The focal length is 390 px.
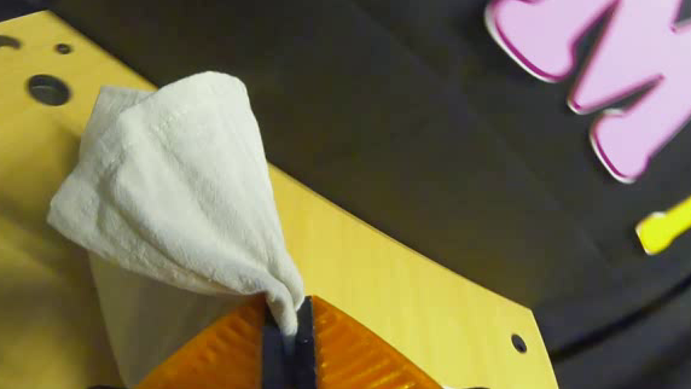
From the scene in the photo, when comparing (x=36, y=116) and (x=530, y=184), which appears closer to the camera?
(x=36, y=116)

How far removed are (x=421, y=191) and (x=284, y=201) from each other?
163 mm

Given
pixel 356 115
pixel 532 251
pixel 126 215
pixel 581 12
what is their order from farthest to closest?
pixel 532 251 → pixel 356 115 → pixel 581 12 → pixel 126 215

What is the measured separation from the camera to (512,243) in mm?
511

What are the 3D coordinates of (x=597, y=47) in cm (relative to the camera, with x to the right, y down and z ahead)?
(22.2, -12.6, 25.8)

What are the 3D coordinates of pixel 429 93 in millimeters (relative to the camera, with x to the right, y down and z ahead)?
(78, -101, 334)

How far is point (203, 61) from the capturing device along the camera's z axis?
35.2cm

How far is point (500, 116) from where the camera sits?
13.24 inches

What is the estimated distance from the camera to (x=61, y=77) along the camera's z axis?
316mm

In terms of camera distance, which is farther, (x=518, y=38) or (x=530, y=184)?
(x=530, y=184)

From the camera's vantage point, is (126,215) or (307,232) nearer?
(126,215)

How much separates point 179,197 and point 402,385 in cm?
9.6

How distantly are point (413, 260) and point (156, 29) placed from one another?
1.591ft

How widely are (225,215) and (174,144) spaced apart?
0.034 m

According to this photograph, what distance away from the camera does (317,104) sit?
1.226ft

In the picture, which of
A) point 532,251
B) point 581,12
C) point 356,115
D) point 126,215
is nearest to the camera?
point 126,215

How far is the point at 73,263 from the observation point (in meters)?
0.233

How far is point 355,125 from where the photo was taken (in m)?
0.386

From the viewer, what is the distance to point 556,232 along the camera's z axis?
0.473 m

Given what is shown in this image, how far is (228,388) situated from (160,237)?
0.202ft

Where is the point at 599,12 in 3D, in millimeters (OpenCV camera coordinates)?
(216, -151, 232)

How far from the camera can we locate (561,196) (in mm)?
411

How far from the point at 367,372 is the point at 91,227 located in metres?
0.107
